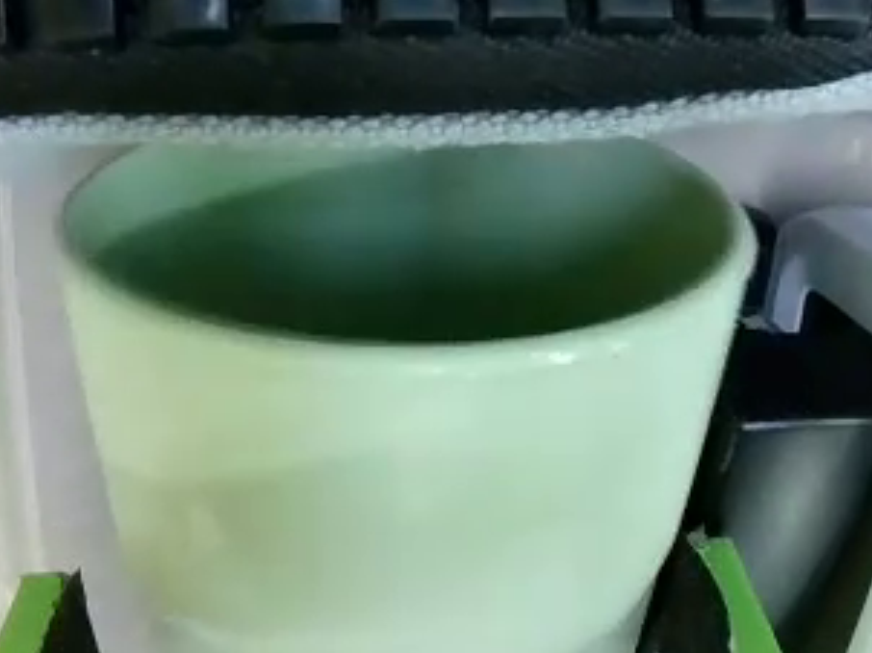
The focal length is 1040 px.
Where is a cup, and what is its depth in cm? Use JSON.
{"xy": [397, 486], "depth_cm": 10.4}
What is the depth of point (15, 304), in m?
0.198
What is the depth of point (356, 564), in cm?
11.0
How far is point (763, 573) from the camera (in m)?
0.142
